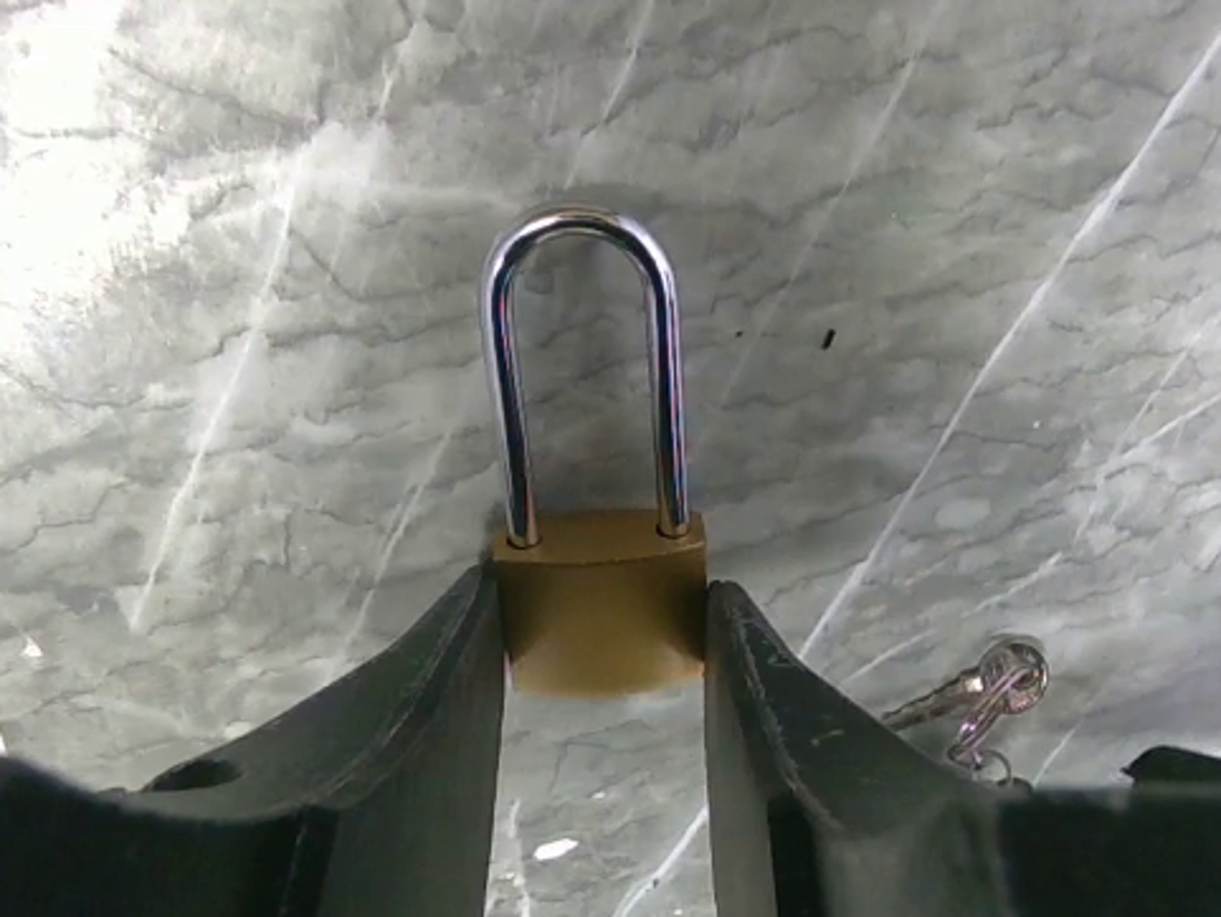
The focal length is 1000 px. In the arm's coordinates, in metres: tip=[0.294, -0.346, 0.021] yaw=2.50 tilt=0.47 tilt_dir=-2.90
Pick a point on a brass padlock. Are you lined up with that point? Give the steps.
Brass padlock: pixel (601, 588)
Spot straight below the gripper: (613, 597)
Offset right in the picture ≈ -0.004 m
Offset up in the picture ≈ 0.008 m
Picture right, in the arm's axes = (cos(yaw), sin(yaw)) = (cos(2.50), sin(2.50)) = (-0.801, 0.598)
Picture up, in the arm's axes = (-sin(yaw), cos(yaw)) = (-0.598, -0.801)
Move = offset right * picture right + offset up * picture up = -0.004 * (-0.801, 0.598) + 0.008 * (-0.598, -0.801) = (-0.002, -0.009) m
Goal = tip + move = (0.294, -0.346) + (-0.002, -0.009) = (0.292, -0.355) m
Length of the move = sqrt((-0.002)^2 + (-0.009)^2) = 0.009 m
Lined up (within 0.02 m)? 0.009 < 0.02, so yes
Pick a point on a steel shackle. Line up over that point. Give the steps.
Steel shackle: pixel (568, 219)
Spot straight below the gripper: (613, 597)
Offset right in the picture ≈ -0.004 m
Offset up in the picture ≈ 0.057 m
Picture right, in the arm's axes = (cos(yaw), sin(yaw)) = (cos(2.50), sin(2.50)) = (-0.801, 0.598)
Picture up, in the arm's axes = (-sin(yaw), cos(yaw)) = (-0.598, -0.801)
Move = offset right * picture right + offset up * picture up = -0.004 * (-0.801, 0.598) + 0.057 * (-0.598, -0.801) = (-0.031, -0.048) m
Goal = tip + move = (0.294, -0.346) + (-0.031, -0.048) = (0.263, -0.394) m
Length of the move = sqrt((-0.031)^2 + (-0.048)^2) = 0.057 m
Lined up before moving (within 0.02 m)? 0.057 >= 0.02, so no
